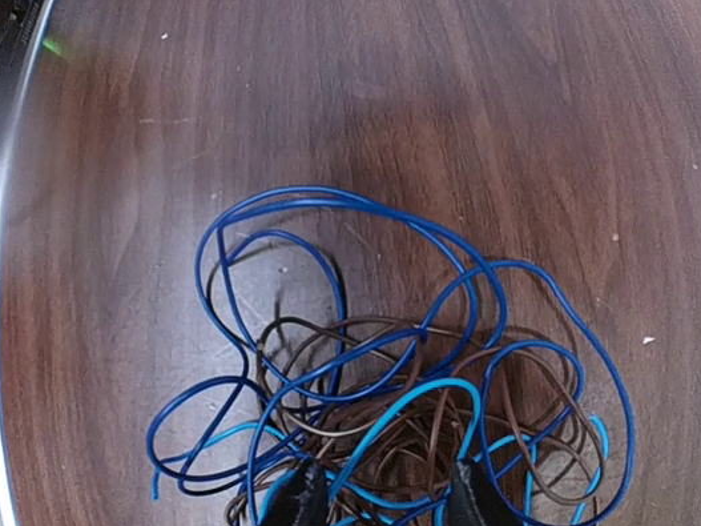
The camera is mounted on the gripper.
Query: Please compare pixel (276, 111) and pixel (611, 337) and say which is nearer to the camera.
Result: Weighing pixel (276, 111) against pixel (611, 337) for camera distance, the nearer is pixel (611, 337).
Query: Not the pixel distance, the real one: how far is pixel (603, 269) from pixel (426, 95)?
Result: As the crow flies, pixel (603, 269) to pixel (426, 95) is 91 millimetres.
Query: Between pixel (518, 390) and pixel (276, 111), what's the distance?
Result: Between pixel (518, 390) and pixel (276, 111), the distance is 137 millimetres.
Query: What depth would a depth sensor at the camera report for pixel (603, 269)?
Result: Pixel (603, 269) sits 139 millimetres from the camera.
